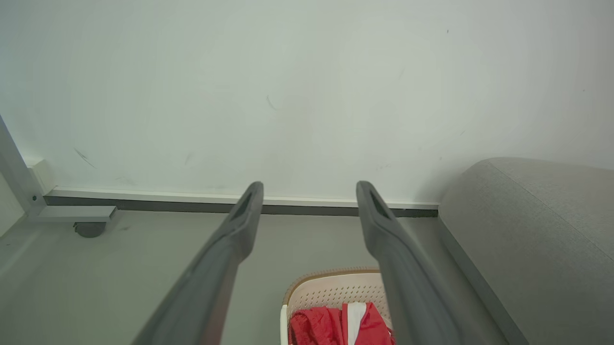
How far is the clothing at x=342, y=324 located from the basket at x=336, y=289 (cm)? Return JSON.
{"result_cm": 6.9}
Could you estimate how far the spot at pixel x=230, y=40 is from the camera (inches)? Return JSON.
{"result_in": 20.3}
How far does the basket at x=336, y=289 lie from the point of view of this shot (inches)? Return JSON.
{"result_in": 20.3}
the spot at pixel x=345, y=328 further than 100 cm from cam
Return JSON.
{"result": false}
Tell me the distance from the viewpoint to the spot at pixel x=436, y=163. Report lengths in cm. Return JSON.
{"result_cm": 79.6}
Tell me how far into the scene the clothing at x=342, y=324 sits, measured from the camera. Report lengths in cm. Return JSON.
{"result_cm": 47.0}
